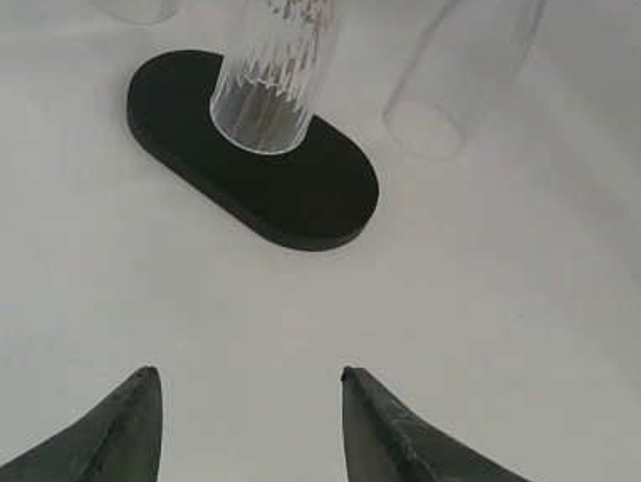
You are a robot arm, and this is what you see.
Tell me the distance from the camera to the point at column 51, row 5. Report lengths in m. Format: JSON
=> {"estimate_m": 0.563}
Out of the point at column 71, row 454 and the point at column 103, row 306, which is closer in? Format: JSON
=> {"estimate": "point at column 71, row 454"}
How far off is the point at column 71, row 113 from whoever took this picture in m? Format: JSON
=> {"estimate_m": 0.502}
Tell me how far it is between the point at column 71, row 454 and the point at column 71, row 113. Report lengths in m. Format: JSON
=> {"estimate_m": 0.461}
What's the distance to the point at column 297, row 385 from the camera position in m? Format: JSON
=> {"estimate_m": 0.427}
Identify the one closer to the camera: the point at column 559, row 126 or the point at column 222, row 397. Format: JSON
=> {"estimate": "point at column 222, row 397"}
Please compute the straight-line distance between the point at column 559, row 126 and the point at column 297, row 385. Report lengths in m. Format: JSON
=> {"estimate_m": 0.399}
